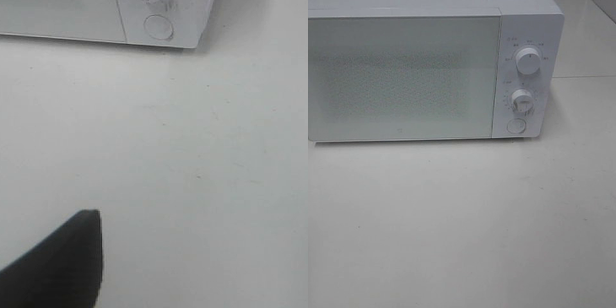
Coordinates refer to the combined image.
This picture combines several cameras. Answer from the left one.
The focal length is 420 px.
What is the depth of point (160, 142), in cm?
45.6
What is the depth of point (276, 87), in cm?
50.3
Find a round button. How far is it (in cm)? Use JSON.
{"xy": [158, 26], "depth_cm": 51.4}
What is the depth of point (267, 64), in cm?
53.1
